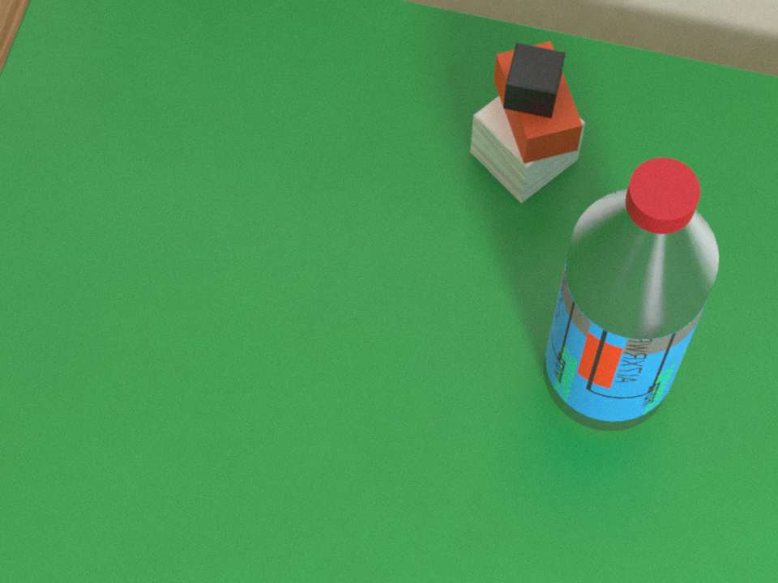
Question: Kindly provide the distance between the bottle at pixel x=630, y=298 and the point at x=613, y=380. Measure in centimeters. Answer in JSON.
Answer: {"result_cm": 8.3}

Question: Kindly provide the distance between the point at x=523, y=71 and the block at pixel x=533, y=80. Measure in centimeters. Answer in JSON.
Answer: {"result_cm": 0.7}

Question: Kindly provide the distance between the point at x=89, y=123 and the point at x=589, y=394. Measure in centimeters. Answer in JSON.
Answer: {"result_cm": 33.1}

Question: Kindly provide the distance between the point at x=492, y=142 and the point at x=543, y=19. Measure in centimeters. Answer in JSON.
Answer: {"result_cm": 20.9}

